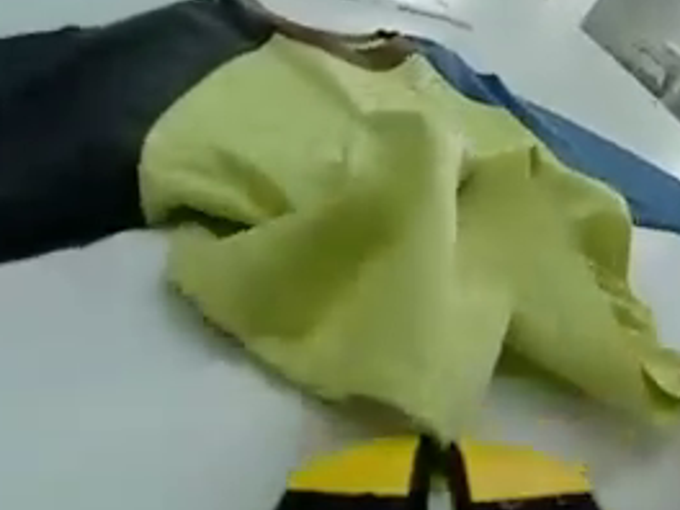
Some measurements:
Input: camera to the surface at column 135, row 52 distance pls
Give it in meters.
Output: 0.242 m
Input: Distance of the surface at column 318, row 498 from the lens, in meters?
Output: 0.093 m
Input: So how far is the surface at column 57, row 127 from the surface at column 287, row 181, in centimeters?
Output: 10.0 cm
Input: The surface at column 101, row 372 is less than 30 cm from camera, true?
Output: Yes
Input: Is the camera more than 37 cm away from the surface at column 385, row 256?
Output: No
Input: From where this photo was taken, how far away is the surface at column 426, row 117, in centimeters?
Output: 18.8 cm
